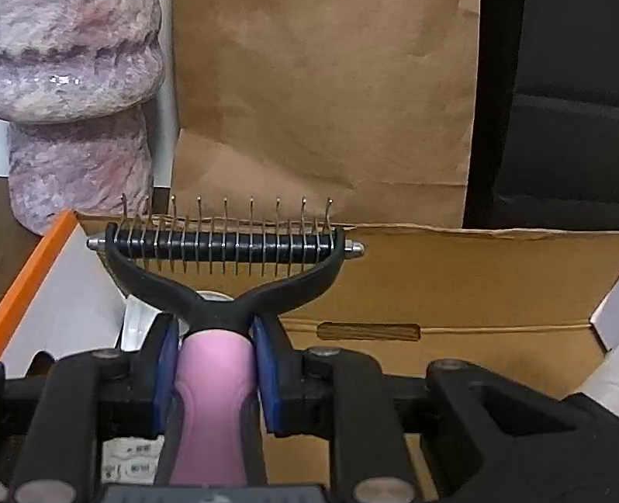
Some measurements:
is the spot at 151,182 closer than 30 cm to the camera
no

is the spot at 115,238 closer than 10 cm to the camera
no

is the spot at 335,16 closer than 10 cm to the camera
no

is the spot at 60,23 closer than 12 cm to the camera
no

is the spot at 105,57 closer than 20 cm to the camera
no

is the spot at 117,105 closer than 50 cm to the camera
yes

